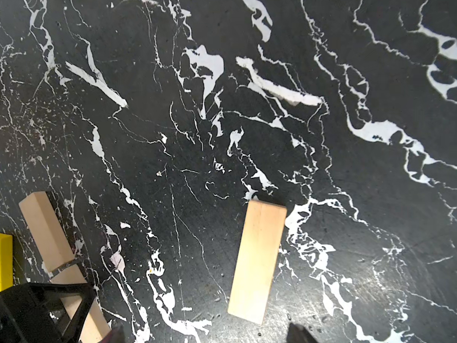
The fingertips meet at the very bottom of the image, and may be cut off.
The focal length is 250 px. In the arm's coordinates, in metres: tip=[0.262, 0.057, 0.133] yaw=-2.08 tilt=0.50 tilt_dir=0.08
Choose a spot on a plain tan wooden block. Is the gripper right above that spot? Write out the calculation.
Plain tan wooden block: pixel (264, 224)
Spot straight below the gripper: (251, 255)
Gap right in the image ≈ 0.009 m
Gap up in the image ≈ 0.023 m
Image right, in the arm's axes = (cos(yaw), sin(yaw)) = (cos(-2.08), sin(-2.08)) = (-0.487, -0.873)
Image up, in the arm's axes = (-sin(yaw), cos(yaw)) = (0.873, -0.487)
Move = gap right * image right + gap up * image up = 0.009 * (-0.487, -0.873) + 0.023 * (0.873, -0.487) = (0.016, -0.019) m
Target = tip + move = (0.262, 0.057) + (0.016, -0.019) = (0.278, 0.038) m
Distance to move = sqrt(0.016^2 + (-0.019)^2) = 0.025 m
Lined up (within 0.02 m)? 0.025 >= 0.02, so no
